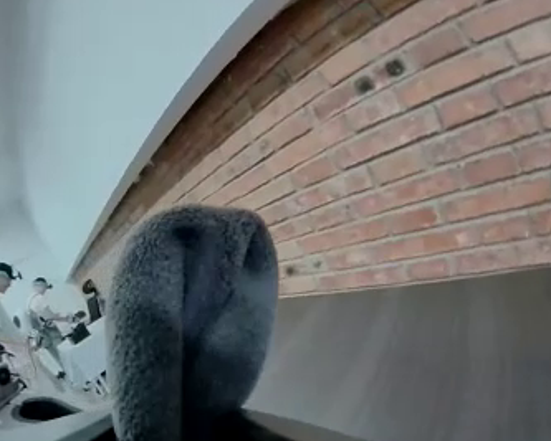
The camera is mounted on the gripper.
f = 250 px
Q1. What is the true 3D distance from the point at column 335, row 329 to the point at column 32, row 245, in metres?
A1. 4.459 metres

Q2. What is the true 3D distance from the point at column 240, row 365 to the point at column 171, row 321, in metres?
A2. 0.032 metres

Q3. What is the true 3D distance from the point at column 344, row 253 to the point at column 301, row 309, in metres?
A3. 0.200 metres

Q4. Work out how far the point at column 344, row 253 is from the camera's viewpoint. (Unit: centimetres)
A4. 70.4 centimetres

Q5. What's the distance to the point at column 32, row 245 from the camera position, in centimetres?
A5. 274.6 centimetres

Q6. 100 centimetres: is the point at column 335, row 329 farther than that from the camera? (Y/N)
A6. N

